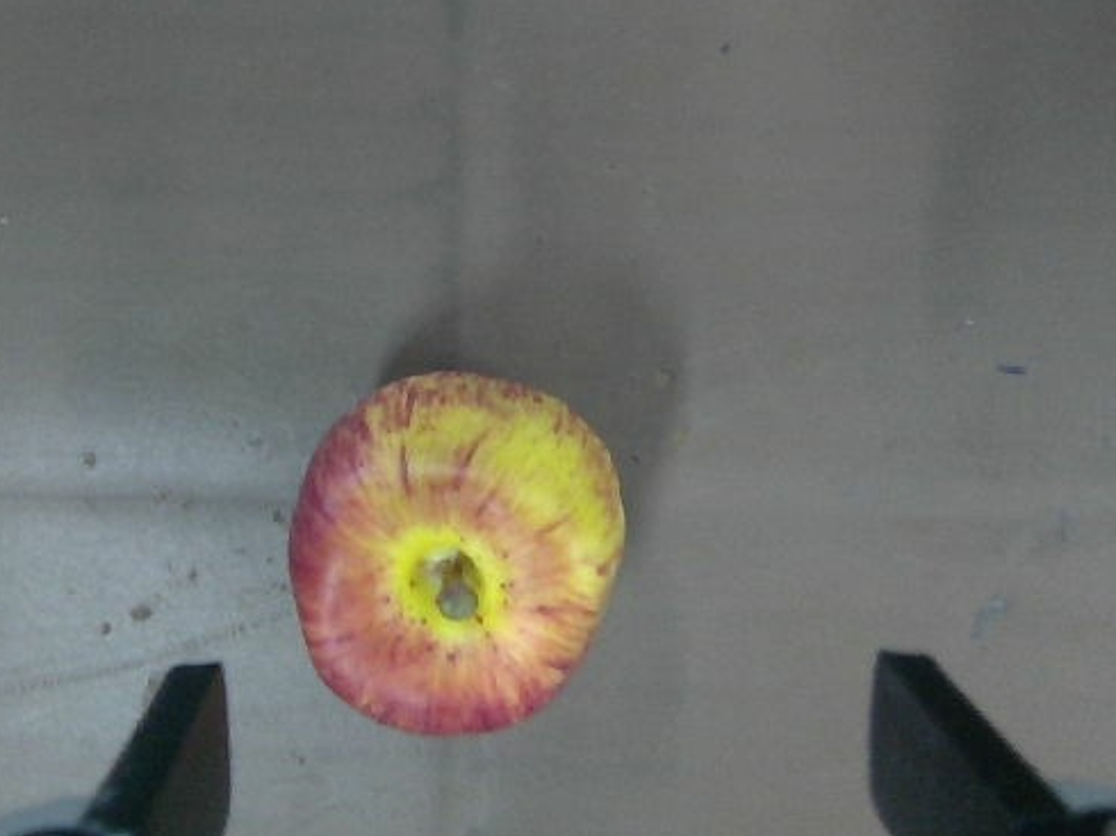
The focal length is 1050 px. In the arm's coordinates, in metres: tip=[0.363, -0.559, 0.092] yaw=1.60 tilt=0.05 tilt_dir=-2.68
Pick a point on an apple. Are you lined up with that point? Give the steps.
Apple: at (456, 518)
Spot straight below the gripper: (536, 619)
Offset right in the picture ≈ -0.014 m
Offset up in the picture ≈ 0.018 m
Picture right, in the arm's axes = (cos(yaw), sin(yaw)) = (cos(1.60), sin(1.60)) = (-0.029, 1.000)
Picture up, in the arm's axes = (-sin(yaw), cos(yaw)) = (-1.000, -0.029)
Move = offset right × picture right + offset up × picture up = -0.014 × (-0.029, 1.000) + 0.018 × (-1.000, -0.029) = (-0.018, -0.015) m
New position = tip + move = (0.363, -0.559) + (-0.018, -0.015) = (0.345, -0.574) m
Length of the move = √((-0.018)² + (-0.015)²) = 0.023 m
Lined up (within 0.02 m)? 0.023 ≥ 0.02, so no
